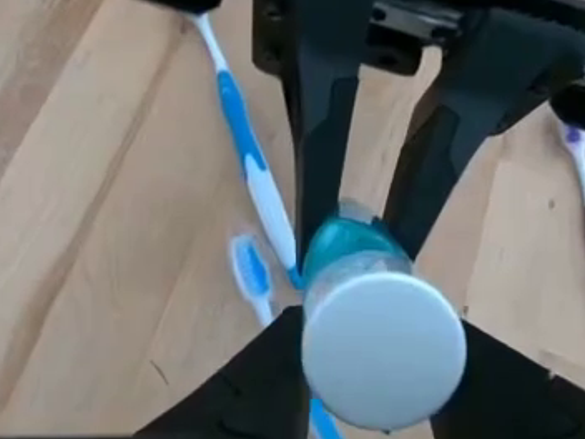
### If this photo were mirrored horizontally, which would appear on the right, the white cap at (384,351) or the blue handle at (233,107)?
the blue handle

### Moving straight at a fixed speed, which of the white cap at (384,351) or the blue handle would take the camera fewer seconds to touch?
the white cap

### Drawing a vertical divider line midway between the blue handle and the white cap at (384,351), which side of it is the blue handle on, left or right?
left

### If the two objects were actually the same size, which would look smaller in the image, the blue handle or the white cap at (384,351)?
the blue handle

